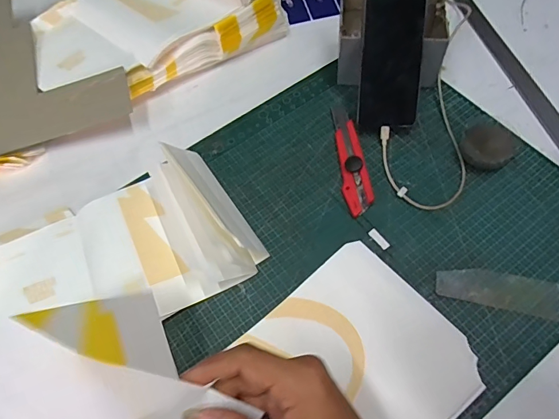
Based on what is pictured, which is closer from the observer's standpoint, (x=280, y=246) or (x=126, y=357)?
(x=126, y=357)

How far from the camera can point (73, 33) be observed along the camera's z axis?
611 mm

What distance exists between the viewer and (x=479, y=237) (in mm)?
476

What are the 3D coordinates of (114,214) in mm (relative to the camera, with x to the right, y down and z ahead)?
(-198, 5, 505)

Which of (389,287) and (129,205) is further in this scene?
(129,205)

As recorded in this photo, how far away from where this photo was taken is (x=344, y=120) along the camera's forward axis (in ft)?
1.844

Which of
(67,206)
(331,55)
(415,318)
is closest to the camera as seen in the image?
(415,318)

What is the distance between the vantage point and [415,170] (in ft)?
1.720

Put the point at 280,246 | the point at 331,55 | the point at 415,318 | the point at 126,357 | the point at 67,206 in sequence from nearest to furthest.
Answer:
the point at 126,357, the point at 415,318, the point at 280,246, the point at 67,206, the point at 331,55

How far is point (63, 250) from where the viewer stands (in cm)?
49.6

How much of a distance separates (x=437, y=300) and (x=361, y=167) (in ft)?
0.591

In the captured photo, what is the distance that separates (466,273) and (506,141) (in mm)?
180

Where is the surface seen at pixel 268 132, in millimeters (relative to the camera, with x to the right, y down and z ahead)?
(-16, -106, 573)

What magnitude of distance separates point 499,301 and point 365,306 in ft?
0.466

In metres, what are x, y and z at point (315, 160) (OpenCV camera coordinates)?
(0.047, -0.064, 0.544)

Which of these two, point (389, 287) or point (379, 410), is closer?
point (379, 410)

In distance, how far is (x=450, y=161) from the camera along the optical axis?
0.529m

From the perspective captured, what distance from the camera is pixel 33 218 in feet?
1.757

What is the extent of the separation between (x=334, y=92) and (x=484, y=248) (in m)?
0.292

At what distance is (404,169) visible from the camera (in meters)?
0.526

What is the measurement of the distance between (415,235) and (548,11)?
47.3cm

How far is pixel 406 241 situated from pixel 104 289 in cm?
34.8

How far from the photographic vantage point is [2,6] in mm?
637
